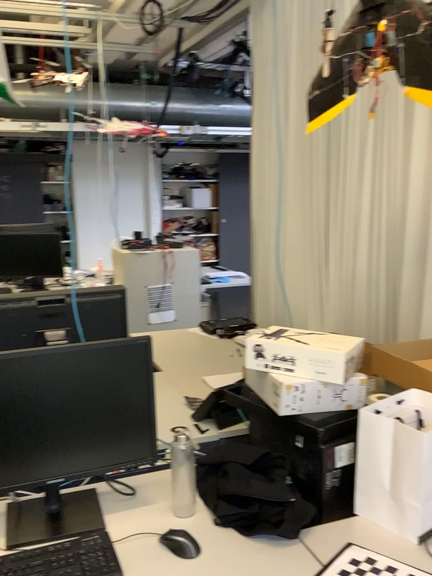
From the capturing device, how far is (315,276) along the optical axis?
3441 millimetres

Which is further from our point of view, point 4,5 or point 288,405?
point 4,5

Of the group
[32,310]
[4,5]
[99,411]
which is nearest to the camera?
[99,411]

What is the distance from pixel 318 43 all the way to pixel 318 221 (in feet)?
2.97

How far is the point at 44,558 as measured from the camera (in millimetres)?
1409

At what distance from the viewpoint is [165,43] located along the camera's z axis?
486cm

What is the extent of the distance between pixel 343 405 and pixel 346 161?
5.25 ft

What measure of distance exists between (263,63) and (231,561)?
3129mm

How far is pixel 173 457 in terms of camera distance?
6.72ft

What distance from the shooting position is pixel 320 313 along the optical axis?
3382mm

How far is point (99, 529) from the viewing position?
1565 millimetres

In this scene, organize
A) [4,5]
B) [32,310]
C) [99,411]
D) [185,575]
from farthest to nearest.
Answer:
1. [4,5]
2. [32,310]
3. [99,411]
4. [185,575]

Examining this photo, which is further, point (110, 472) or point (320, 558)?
point (110, 472)

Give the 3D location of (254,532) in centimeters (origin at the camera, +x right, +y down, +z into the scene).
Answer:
(10, 62, 154)

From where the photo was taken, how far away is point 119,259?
4653mm

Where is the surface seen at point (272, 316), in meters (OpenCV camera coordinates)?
(0.36, 0.18, 3.93)

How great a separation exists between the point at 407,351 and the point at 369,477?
53 centimetres

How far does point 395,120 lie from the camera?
8.61ft

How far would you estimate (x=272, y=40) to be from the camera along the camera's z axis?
3.66 m

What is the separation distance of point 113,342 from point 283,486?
24.0 inches

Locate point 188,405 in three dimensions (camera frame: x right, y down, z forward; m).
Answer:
(-0.11, 0.49, 2.52)

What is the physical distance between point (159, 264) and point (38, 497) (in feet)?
9.98

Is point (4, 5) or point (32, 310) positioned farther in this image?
point (4, 5)
